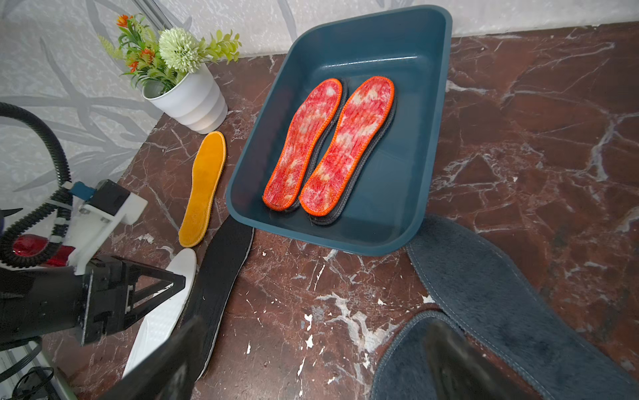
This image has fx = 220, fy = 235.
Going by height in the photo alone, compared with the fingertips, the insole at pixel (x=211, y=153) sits higher.
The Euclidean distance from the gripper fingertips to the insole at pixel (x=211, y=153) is 44.4 centimeters.
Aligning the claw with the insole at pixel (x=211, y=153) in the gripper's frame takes 20.9 centimeters to the left and 3.6 centimeters down.
